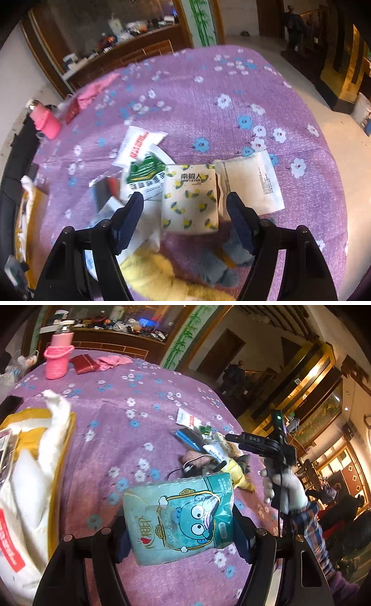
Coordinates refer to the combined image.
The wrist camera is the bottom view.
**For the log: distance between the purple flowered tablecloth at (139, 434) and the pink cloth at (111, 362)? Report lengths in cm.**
Close to 36.6cm.

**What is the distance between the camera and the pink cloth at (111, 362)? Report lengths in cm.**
The depth is 36.4cm.

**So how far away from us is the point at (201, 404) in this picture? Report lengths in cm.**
Approximately 50.0cm.

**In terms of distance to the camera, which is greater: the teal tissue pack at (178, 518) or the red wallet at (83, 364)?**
It's the red wallet.

